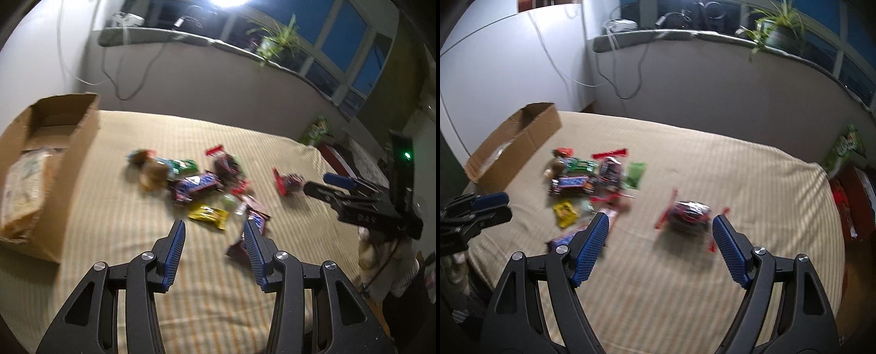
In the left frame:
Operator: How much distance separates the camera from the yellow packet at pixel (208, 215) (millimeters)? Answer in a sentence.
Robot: The yellow packet at pixel (208, 215) appears at a camera distance of 198 mm.
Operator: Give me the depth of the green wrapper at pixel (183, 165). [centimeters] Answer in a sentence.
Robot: Along the camera's viewing axis, the green wrapper at pixel (183, 165) is 23.8 cm out.
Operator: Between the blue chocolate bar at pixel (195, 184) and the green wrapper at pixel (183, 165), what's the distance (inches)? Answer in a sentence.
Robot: The estimated distance from the green wrapper at pixel (183, 165) to the blue chocolate bar at pixel (195, 184) is 1.7 in.
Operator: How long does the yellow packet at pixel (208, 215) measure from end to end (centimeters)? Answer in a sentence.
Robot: The longest side of the yellow packet at pixel (208, 215) is approximately 4.8 cm.
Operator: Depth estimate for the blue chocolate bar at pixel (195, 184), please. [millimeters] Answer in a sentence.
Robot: The distance between the lens and the blue chocolate bar at pixel (195, 184) is 209 mm.
